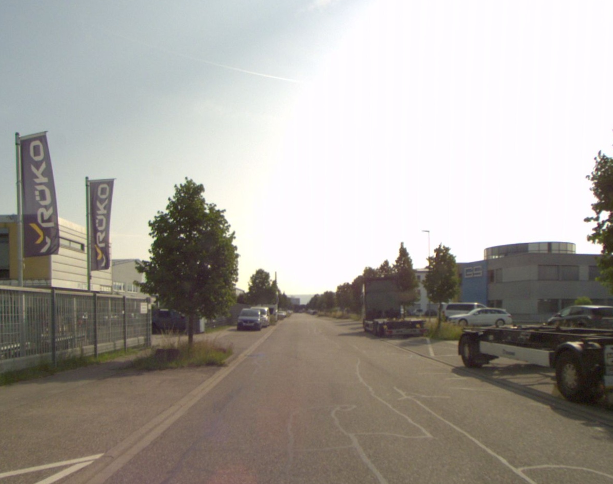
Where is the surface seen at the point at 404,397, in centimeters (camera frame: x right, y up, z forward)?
(190, -308, 900)

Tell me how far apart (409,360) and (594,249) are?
684 cm

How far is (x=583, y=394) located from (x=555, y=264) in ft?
149

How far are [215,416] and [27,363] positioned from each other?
5.64 metres

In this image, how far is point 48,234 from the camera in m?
11.7

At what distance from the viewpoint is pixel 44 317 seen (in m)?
11.6

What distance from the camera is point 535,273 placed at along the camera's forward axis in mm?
47259

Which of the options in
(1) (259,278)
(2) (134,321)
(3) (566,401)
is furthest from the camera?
(1) (259,278)

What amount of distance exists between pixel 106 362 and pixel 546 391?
12173mm

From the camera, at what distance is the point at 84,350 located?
13.4m

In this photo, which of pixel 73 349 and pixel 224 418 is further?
pixel 73 349

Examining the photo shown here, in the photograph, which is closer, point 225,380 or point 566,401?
point 566,401

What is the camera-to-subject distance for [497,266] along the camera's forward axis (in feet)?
171

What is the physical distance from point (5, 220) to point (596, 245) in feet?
106

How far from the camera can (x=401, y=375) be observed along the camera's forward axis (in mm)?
12103

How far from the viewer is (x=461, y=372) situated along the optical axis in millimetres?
12889

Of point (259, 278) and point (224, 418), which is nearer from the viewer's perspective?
point (224, 418)

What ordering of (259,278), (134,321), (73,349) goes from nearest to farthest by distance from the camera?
(73,349) < (134,321) < (259,278)

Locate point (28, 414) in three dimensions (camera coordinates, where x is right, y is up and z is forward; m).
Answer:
(-4.51, -2.76, 7.00)

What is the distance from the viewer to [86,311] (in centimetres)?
1402

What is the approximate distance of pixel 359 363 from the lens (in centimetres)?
1462

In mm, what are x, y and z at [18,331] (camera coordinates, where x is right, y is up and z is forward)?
(-6770, -2098, 10465)

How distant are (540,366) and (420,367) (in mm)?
5384
